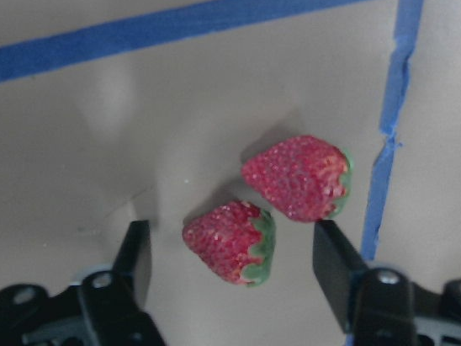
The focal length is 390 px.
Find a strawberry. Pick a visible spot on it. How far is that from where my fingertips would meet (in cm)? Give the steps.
Where the fingertips would meet: at (232, 238), depth ≈ 15.9 cm
Strawberry: at (232, 238), depth ≈ 14.3 cm
Forward = object depth − fingertip depth = 14.3 − 15.9 = -1.6 cm
Right of the fingertips ≈ -0.1 cm
Down from the fingertips ≈ -0.4 cm
Distance = √(forward² + right² + down²) = √((-1.6)² + (-0.1)² + (-0.4)²) = 1.7 cm
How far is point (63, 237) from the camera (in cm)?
15.1
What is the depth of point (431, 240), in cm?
21.8
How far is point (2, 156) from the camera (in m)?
0.126
